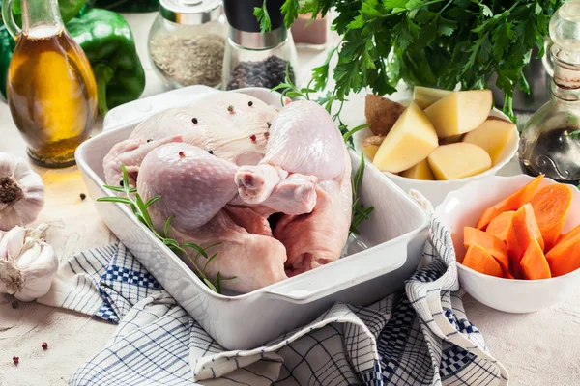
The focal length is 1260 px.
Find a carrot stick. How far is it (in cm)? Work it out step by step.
Pixel: (522, 235)
Opposite edges: (514, 275), (529, 204)
Span in the image = √((529 - 514)² + (275 - 204)²) = 73 px
Real span ≈ 6.1 cm
Distance from the camera = focal length × real span / span in the image = 1260 × 6.1 / 73 = 105.3 cm
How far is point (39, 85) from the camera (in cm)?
124.6
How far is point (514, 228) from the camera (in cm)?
105.7
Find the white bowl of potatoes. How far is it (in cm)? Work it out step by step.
Pixel: (437, 139)
Opposite edges: (354, 139), (518, 139)
Span in the image = 518 - 354 = 164 px
Real span ≈ 15.6 cm
Distance from the camera = focal length × real span / span in the image = 1260 × 15.6 / 164 = 119.9 cm
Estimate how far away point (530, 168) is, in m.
1.230
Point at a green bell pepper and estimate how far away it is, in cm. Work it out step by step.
Pixel: (109, 56)
Opposite edges: (92, 10), (128, 101)
Span in the image = √((128 - 92)² + (101 - 10)²) = 98 px
Real span ≈ 10.9 cm
Distance from the camera = focal length × real span / span in the image = 1260 × 10.9 / 98 = 140.1 cm
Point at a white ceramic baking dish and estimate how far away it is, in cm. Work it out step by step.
Pixel: (288, 294)
Opposite edges: (102, 219), (410, 274)
Span in the image = √((410 - 102)² + (274 - 219)²) = 313 px
Real span ≈ 25.2 cm
Distance from the camera = focal length × real span / span in the image = 1260 × 25.2 / 313 = 101.4 cm
